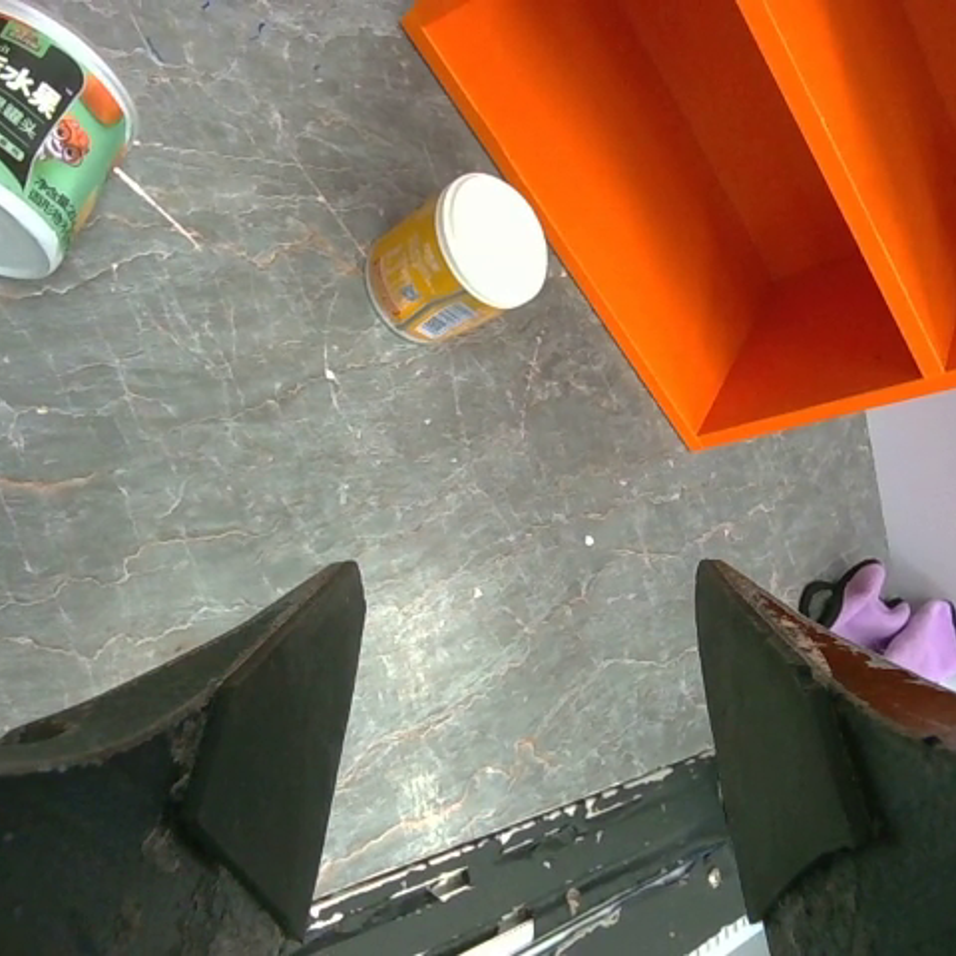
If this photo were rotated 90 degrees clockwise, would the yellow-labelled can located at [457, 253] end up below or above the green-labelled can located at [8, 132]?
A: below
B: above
A: below
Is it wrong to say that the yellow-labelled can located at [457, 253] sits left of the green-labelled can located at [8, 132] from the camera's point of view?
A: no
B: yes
B: yes
